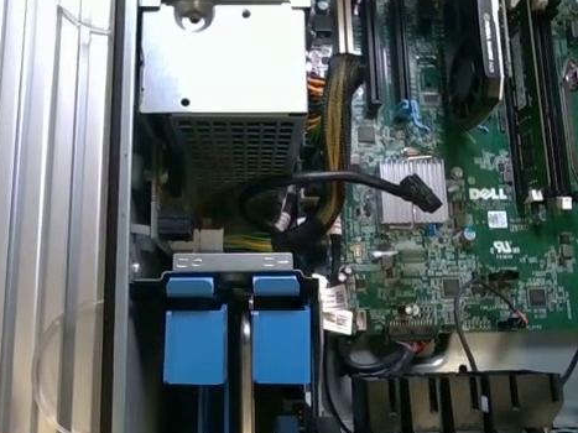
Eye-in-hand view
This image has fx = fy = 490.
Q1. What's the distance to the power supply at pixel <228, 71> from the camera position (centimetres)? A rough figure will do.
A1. 19 centimetres.

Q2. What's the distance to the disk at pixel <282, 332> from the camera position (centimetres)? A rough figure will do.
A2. 18 centimetres.

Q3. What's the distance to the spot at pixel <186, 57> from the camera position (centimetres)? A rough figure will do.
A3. 19 centimetres.

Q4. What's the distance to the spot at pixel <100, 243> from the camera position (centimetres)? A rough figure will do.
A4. 34 centimetres.

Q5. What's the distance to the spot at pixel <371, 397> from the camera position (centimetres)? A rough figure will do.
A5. 23 centimetres.

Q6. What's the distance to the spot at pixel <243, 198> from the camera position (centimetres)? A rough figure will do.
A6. 26 centimetres.

